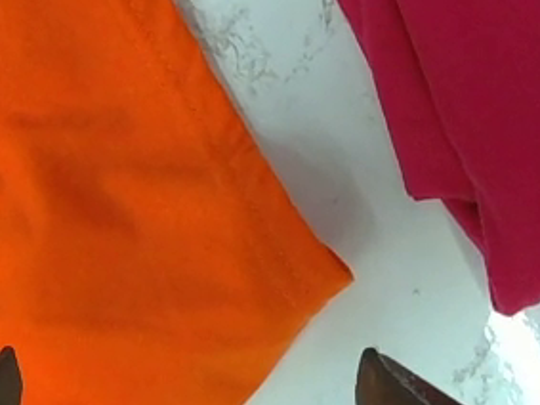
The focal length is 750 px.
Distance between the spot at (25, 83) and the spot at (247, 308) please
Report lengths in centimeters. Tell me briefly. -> Around 10.9 cm.
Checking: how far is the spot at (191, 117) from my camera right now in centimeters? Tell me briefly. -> Looks like 25.3 cm.
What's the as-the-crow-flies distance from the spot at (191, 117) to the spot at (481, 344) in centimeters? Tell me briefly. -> Just about 11.9 cm.
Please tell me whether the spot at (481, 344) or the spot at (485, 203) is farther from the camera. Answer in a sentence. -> That's the spot at (481, 344).
